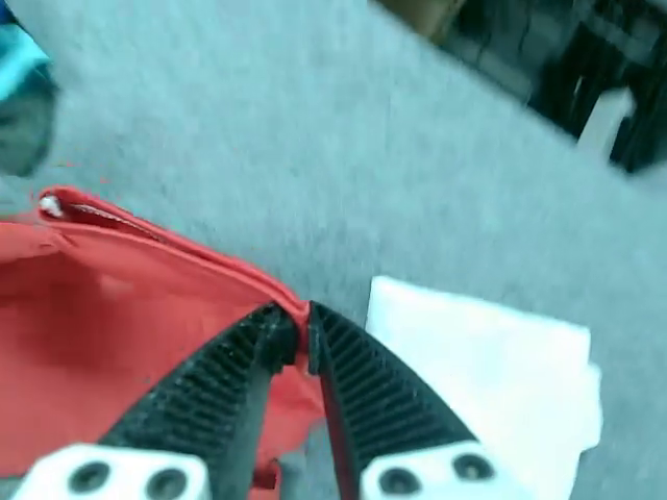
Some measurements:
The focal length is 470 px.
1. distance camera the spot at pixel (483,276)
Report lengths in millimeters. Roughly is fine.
I'd estimate 355 millimeters.
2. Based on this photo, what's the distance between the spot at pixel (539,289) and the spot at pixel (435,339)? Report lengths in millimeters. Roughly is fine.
104 millimeters
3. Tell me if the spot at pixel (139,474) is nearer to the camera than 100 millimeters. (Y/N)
Y
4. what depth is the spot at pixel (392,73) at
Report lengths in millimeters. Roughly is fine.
I'd estimate 382 millimeters.
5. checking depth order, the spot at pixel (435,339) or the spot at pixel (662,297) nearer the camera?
the spot at pixel (435,339)
